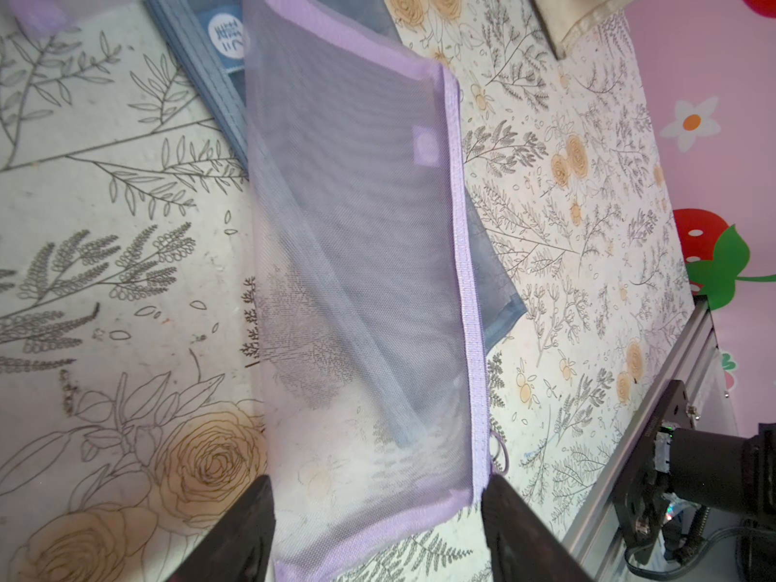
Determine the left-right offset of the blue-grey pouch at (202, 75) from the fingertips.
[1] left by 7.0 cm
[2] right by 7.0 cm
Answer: 1
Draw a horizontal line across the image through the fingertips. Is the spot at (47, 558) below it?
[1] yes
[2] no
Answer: 1
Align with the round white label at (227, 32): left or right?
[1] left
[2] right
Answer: 1
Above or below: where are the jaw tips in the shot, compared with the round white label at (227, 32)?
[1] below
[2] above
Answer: 1
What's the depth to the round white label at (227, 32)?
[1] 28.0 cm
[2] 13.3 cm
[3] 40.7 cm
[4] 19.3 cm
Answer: 2
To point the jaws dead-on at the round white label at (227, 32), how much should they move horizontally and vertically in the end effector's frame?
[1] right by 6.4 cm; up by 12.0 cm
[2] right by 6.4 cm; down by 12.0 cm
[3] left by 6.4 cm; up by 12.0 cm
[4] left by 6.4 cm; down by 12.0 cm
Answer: 3
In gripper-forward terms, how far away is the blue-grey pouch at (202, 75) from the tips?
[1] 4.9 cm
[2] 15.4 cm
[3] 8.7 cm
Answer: 3
